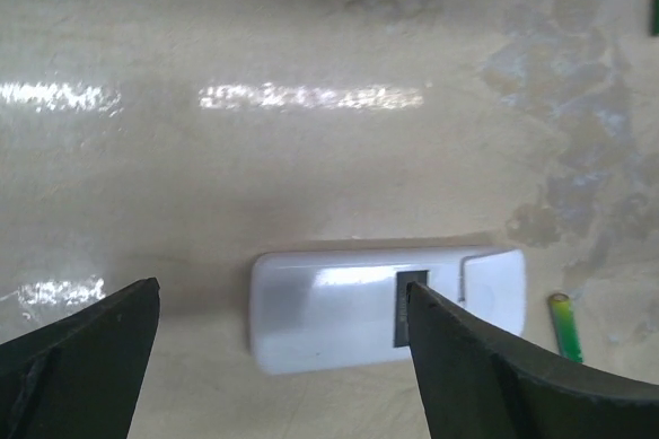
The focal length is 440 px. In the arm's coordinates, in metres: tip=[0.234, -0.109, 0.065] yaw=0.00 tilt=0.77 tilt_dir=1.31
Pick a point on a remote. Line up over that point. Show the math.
Remote: at (354, 308)
Spot straight below the gripper: (260, 263)
Offset right in the picture ~ 0.042 m
Offset up in the picture ~ -0.022 m
Picture right, in the arm's axes = (cos(yaw), sin(yaw)) = (cos(0.00), sin(0.00)) = (1.000, 0.000)
Picture up, in the arm's axes = (-sin(yaw), cos(yaw)) = (0.000, 1.000)
Move = offset right * picture right + offset up * picture up = 0.042 * (1.000, 0.000) + (-0.022) * (0.000, 1.000) = (0.042, -0.022) m
New position = tip + move = (0.234, -0.109) + (0.042, -0.022) = (0.276, -0.131) m
Length of the move = sqrt(0.042**2 + (-0.022)**2) = 0.047 m
Lined up already (within 0.02 m)? 0.047 >= 0.02, so no
